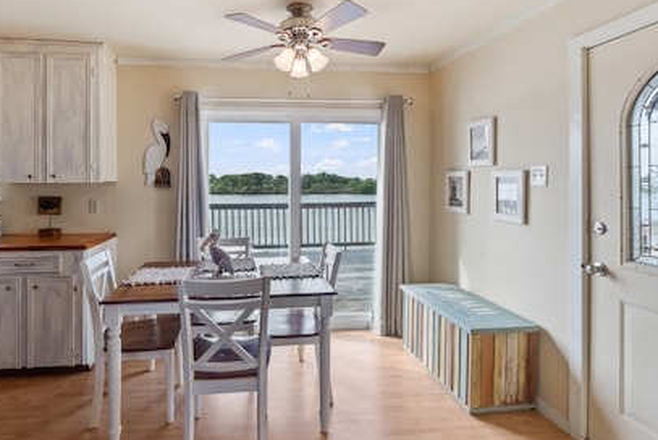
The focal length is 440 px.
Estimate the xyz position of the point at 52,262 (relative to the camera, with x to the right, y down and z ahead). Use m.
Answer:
(-2.04, 0.31, 3.03)

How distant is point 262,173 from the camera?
4100 millimetres

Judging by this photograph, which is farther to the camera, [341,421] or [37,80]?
[37,80]

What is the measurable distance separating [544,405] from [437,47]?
2727mm

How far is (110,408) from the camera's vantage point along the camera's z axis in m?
2.24

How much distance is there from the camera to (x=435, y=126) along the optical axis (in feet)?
13.9

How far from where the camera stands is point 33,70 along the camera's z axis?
316 cm

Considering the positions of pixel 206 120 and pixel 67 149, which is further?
pixel 206 120

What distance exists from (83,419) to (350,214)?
2766mm

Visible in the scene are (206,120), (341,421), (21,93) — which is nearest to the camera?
(341,421)

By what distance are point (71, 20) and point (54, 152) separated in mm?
1052

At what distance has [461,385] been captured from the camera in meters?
2.91

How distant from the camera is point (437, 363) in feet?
10.6

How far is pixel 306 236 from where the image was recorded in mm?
4247

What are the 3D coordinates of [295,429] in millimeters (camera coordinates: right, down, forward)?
(-209, 1189, 2557)

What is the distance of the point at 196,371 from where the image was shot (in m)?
2.13

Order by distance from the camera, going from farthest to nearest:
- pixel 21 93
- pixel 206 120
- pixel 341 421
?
pixel 206 120
pixel 21 93
pixel 341 421

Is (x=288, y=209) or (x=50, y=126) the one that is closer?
(x=50, y=126)

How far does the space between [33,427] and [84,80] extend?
8.13ft

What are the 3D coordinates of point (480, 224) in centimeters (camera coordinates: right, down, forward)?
(115, 2, 352)

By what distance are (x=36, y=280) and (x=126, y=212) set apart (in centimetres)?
94

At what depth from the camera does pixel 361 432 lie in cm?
256

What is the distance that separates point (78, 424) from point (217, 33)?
2750 mm
